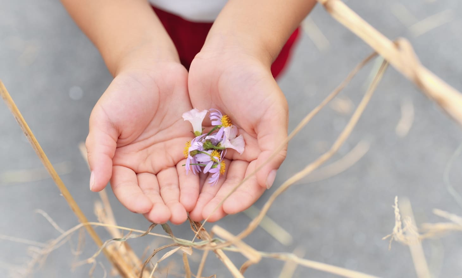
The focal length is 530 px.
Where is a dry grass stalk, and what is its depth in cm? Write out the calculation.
Pixel: (316, 161)
Edge pixels: (224, 246), (386, 62)
Size in the image = sqrt((386 - 224)^2 + (246 - 62)^2) = 245 px
True size ≈ 15.9 cm
Distance = focal length * true size / size in the image = 530 * 15.9 / 245 = 34.4 cm
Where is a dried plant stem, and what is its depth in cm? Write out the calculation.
Pixel: (296, 131)
Edge pixels: (193, 237), (375, 52)
Size in the image = sqrt((375 - 193)^2 + (237 - 52)^2) = 260 px
True size ≈ 17.1 cm
Distance = focal length * true size / size in the image = 530 * 17.1 / 260 = 34.9 cm
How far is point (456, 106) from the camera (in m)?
0.300
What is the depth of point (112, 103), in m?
0.502
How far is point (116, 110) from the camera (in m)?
0.501
